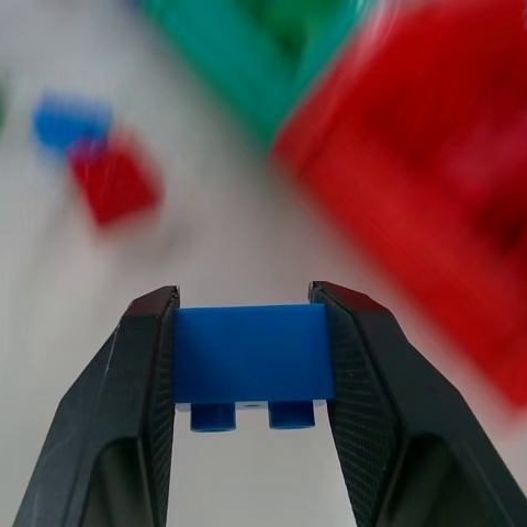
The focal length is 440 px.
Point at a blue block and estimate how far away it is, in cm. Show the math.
Pixel: (251, 350)
Edge pixels: (250, 306), (254, 405)
Size in pixels = √((254 - 250)² + (405 - 306)²) = 99 px
True size ≈ 1.9 cm
Depth = focal length × true size / size in pixels = 440 × 1.9 / 99 = 8.4 cm
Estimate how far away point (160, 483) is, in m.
0.068
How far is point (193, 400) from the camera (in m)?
0.083
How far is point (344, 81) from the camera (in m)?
0.148
